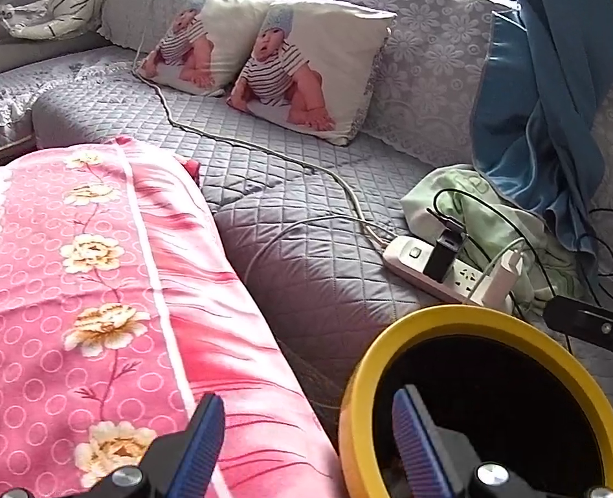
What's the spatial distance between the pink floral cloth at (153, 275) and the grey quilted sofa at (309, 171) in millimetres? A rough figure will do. around 530 mm
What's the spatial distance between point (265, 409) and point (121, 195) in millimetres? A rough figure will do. around 252 mm
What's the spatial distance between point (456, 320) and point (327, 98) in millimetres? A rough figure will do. around 715 mm
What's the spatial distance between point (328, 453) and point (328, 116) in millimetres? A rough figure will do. around 805 mm
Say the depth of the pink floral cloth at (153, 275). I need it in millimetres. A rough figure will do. around 280 mm
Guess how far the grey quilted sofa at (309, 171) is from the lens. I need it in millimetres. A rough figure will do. around 769 mm
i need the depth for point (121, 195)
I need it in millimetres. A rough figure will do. around 357 mm
